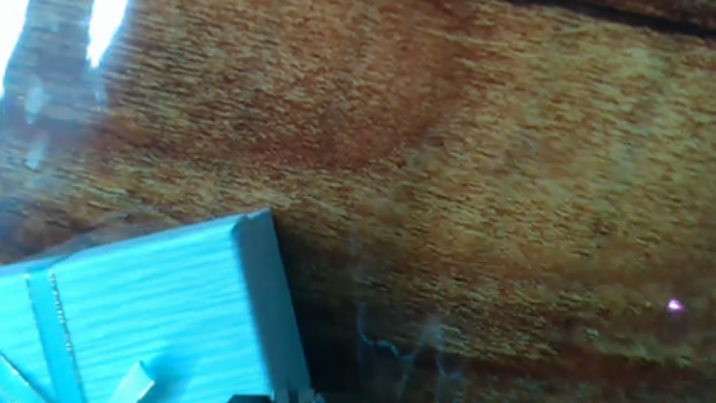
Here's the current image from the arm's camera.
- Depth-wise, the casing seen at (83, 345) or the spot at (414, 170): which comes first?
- the casing seen at (83, 345)
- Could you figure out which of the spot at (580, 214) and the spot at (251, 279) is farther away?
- the spot at (580, 214)
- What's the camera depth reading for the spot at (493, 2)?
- 310 millimeters
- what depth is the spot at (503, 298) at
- 324 millimeters
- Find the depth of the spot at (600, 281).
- 317 millimeters
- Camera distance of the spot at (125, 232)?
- 350 millimeters
